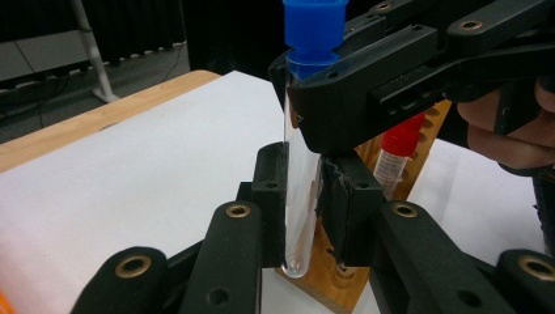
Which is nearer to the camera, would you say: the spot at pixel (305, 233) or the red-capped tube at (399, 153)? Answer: the spot at pixel (305, 233)
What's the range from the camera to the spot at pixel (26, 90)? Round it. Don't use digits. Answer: one hundred sixty-nine centimetres
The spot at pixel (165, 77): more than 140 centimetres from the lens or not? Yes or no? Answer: yes
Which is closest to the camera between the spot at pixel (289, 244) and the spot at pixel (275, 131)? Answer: the spot at pixel (289, 244)
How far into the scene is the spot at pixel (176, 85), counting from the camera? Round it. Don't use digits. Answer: fifty-four centimetres
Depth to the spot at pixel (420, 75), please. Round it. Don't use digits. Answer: eight centimetres
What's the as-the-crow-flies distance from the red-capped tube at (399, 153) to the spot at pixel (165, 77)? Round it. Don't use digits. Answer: two hundred five centimetres
